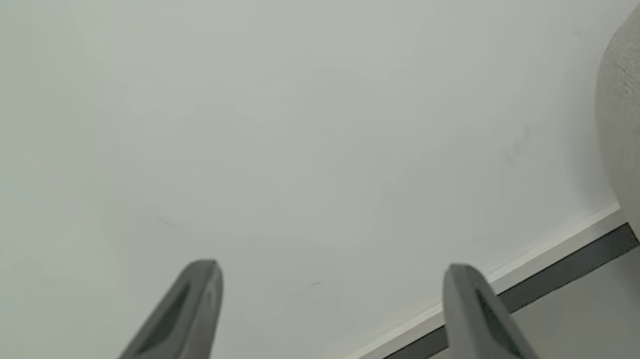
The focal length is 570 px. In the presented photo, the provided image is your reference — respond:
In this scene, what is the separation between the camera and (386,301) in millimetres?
709

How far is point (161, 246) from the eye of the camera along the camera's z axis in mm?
672

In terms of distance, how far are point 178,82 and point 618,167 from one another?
1.340ft

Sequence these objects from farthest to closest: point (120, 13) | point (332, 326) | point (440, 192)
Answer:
point (332, 326)
point (440, 192)
point (120, 13)

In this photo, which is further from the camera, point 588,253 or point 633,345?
point 588,253

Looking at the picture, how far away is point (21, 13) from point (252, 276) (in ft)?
1.20

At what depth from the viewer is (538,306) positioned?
27.33 inches

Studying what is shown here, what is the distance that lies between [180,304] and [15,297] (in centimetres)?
72.8

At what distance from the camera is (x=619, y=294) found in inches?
24.73

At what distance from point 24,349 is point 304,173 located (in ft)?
1.55

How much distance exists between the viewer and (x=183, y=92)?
1.911ft

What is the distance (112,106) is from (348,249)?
0.30m

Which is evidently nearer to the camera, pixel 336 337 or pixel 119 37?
pixel 119 37

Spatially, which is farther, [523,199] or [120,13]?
[523,199]

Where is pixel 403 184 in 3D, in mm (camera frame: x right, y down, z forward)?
(92, 5, 628)

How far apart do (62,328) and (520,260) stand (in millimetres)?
598

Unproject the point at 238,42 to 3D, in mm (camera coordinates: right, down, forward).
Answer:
(-79, -131, 559)

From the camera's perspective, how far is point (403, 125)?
595mm

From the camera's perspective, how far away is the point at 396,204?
2.099 ft

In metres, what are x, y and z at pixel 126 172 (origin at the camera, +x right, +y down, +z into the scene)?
(-0.213, -0.007, 0.627)

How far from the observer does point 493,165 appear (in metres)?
0.62

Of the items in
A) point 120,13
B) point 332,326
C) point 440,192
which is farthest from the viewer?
point 332,326

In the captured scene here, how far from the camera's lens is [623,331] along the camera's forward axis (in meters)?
0.59
